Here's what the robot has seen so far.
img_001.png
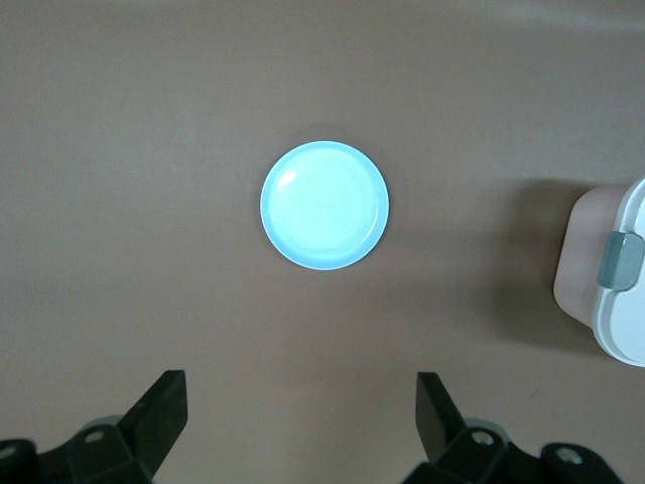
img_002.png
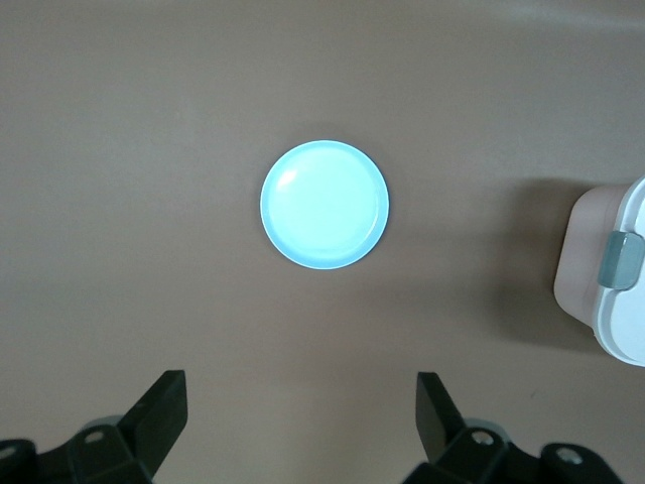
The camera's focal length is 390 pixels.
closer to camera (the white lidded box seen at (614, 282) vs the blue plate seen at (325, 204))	white lidded box
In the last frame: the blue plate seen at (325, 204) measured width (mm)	186
